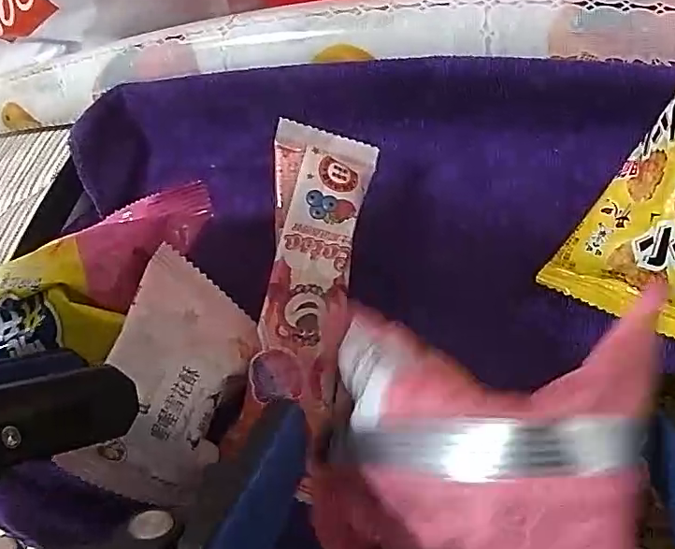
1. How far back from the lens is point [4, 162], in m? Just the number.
0.366
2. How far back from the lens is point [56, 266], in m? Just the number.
0.181
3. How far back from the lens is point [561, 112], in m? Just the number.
0.204
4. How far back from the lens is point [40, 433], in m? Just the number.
0.124
